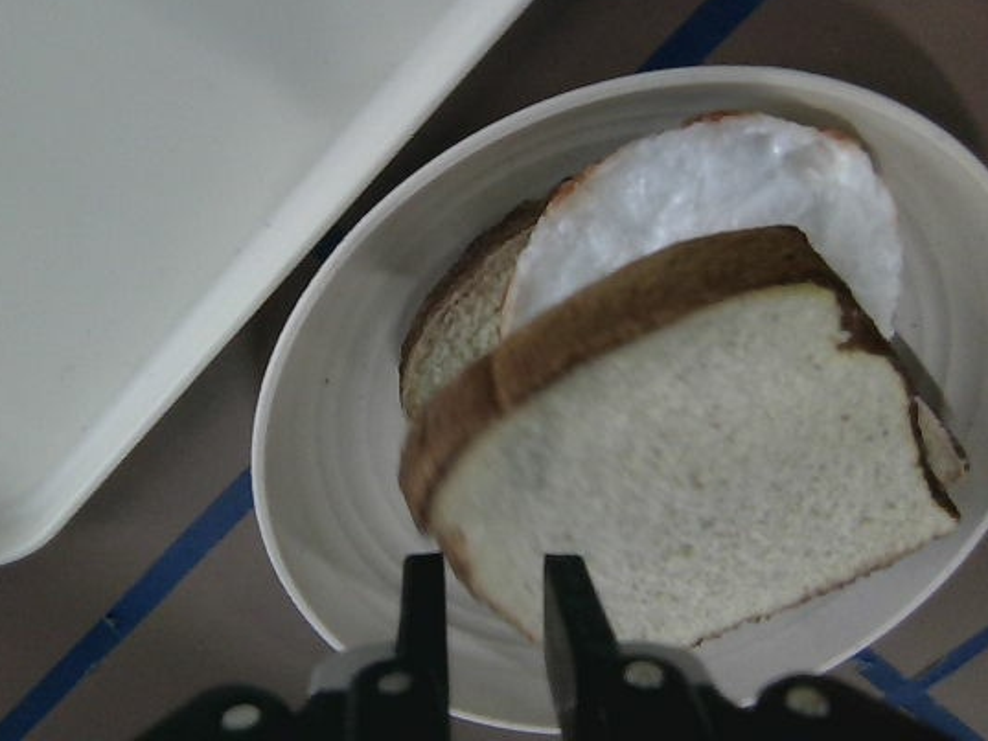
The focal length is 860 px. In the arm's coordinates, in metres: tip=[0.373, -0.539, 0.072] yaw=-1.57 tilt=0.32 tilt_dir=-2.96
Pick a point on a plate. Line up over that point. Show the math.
Plate: pixel (337, 528)
Going straight down, the gripper lands at: (477, 505)
Error right in the picture: about -0.034 m
Error up in the picture: about -0.029 m
Picture right, in the arm's axes = (cos(yaw), sin(yaw)) = (cos(-1.57), sin(-1.57)) = (0.001, -1.000)
Picture up, in the arm's axes = (-sin(yaw), cos(yaw)) = (1.000, 0.001)
Move = error right * picture right + error up * picture up = -0.034 * (0.001, -1.000) + (-0.029) * (1.000, 0.001) = (-0.029, 0.034) m
Target = tip + move = (0.373, -0.539) + (-0.029, 0.034) = (0.344, -0.505) m
Length of the move = sqrt((-0.029)^2 + 0.034^2) = 0.045 m
Lined up before moving (within 0.02 m)? 0.045 >= 0.02, so no
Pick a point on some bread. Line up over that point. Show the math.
Bread: pixel (700, 427)
Going straight down, the gripper lands at: (477, 505)
Error right in the picture: about 0.045 m
Error up in the picture: about 0.023 m
Picture right, in the arm's axes = (cos(yaw), sin(yaw)) = (cos(-1.57), sin(-1.57)) = (0.001, -1.000)
Picture up, in the arm's axes = (-sin(yaw), cos(yaw)) = (1.000, 0.001)
Move = error right * picture right + error up * picture up = 0.045 * (0.001, -1.000) + 0.023 * (1.000, 0.001) = (0.023, -0.045) m
Target = tip + move = (0.373, -0.539) + (0.023, -0.045) = (0.396, -0.584) m
Length of the move = sqrt(0.023^2 + (-0.045)^2) = 0.051 m
Lined up before moving (within 0.02 m)? 0.051 >= 0.02, so no
